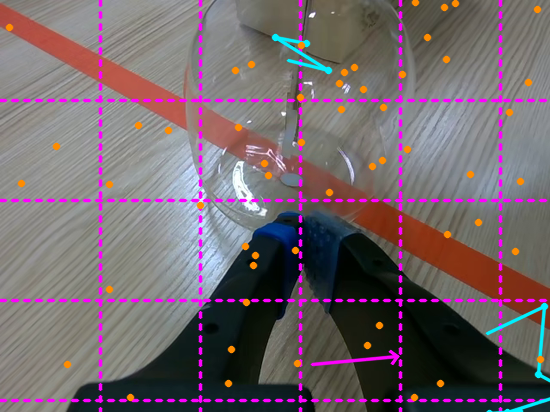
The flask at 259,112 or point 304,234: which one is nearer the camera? point 304,234
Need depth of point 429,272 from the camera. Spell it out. sixteen centimetres
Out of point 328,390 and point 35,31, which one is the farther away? point 35,31
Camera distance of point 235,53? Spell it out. twenty-four centimetres
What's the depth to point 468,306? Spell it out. fifteen centimetres
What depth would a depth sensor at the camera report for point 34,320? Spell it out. fourteen centimetres
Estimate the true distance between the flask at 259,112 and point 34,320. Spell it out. sixteen centimetres
